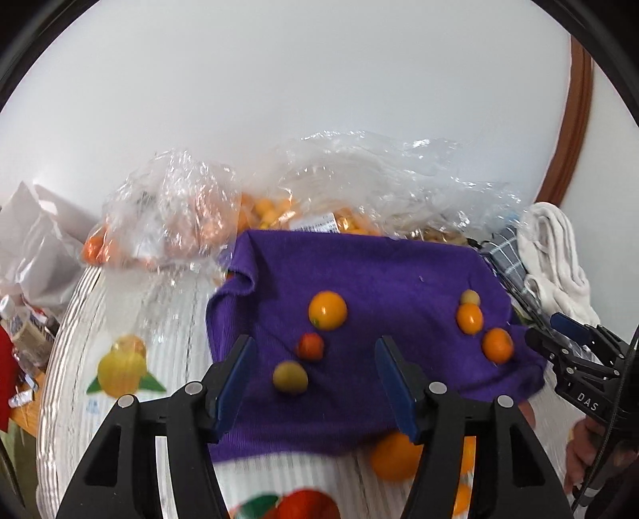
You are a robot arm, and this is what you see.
If this photo were rotated 360 degrees, which side would the yellow fruit at (120, 370) be on, right or left? Format: JSON
Answer: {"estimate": "left"}
From the camera's view, which way should the small orange fruit at (327, 309) be slid if it is meant to get closer to the yellow fruit at (120, 370) sideways: left or right? Format: JSON
Answer: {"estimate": "left"}
